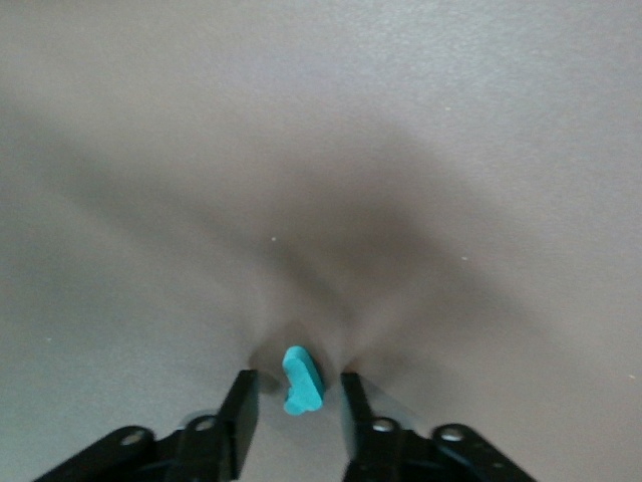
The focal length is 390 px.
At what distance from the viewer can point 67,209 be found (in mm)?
142

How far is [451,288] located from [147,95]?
0.399 ft

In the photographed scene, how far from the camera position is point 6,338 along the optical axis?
16.4cm

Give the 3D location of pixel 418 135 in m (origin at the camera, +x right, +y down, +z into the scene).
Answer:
(0.030, -0.035, 0.122)

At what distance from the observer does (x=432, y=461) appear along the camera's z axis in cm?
10.3

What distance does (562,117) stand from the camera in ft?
0.380

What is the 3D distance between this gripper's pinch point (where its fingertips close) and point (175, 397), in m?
0.053

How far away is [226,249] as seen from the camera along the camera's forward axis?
5.54 inches

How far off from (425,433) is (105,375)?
136 millimetres

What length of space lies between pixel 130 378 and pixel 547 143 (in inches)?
7.08

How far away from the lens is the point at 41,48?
125mm

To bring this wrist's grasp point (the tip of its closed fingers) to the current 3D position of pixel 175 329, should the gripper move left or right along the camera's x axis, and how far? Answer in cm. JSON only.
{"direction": "left", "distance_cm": 4.9}

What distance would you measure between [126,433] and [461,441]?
9.3 cm

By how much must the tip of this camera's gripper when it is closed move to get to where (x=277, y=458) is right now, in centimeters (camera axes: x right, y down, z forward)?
(-1.0, 3.1, 0.5)

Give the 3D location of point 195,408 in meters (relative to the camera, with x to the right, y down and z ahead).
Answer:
(-0.055, 0.070, 0.165)

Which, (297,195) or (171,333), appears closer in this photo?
(297,195)

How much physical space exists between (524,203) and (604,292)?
0.043 metres

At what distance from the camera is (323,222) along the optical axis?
13.4cm

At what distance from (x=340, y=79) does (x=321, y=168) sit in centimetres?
2.8

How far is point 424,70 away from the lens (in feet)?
0.381

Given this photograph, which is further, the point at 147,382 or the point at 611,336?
the point at 147,382

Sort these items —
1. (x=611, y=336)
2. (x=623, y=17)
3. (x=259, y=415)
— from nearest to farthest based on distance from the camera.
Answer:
(x=623, y=17) < (x=611, y=336) < (x=259, y=415)

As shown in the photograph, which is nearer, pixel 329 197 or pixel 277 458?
pixel 329 197

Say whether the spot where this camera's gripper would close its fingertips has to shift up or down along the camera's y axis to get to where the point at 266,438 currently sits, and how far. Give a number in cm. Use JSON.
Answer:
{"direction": "down", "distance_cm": 2.1}

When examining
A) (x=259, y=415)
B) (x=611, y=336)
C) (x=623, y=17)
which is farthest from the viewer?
(x=259, y=415)

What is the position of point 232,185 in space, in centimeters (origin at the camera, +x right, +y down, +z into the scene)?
(-3.1, -2.1, 13.3)

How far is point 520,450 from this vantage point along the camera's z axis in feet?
0.508
